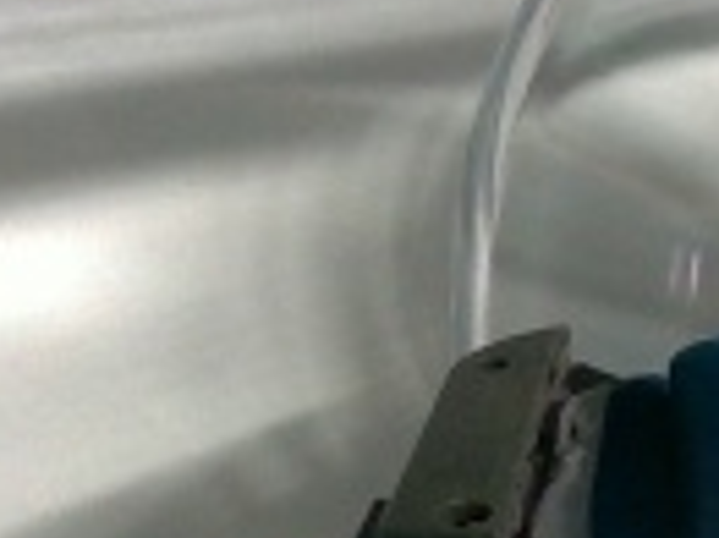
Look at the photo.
In camera coordinates, the spot at (414, 392) has a depth of 18cm.
The depth of the spot at (540, 387) is 10cm.
The camera depth at the spot at (381, 145) is 21cm.
From where the picture was taken, the spot at (529, 458) is about 9cm away.
